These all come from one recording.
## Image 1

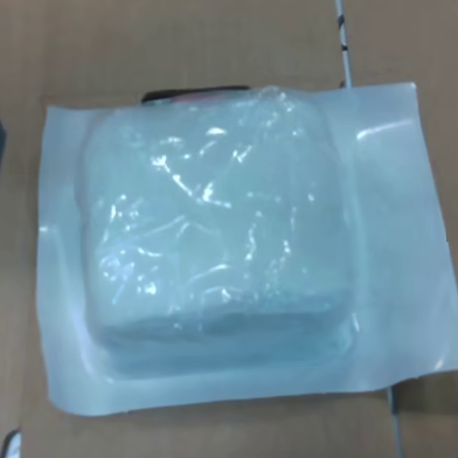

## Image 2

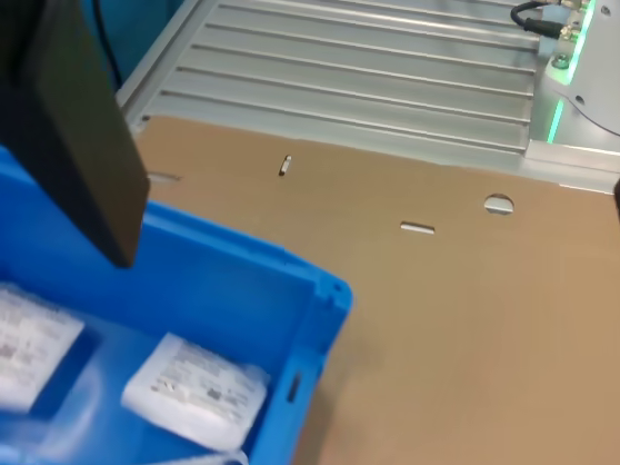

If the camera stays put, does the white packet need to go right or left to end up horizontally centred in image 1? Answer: Left
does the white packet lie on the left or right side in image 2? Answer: Left
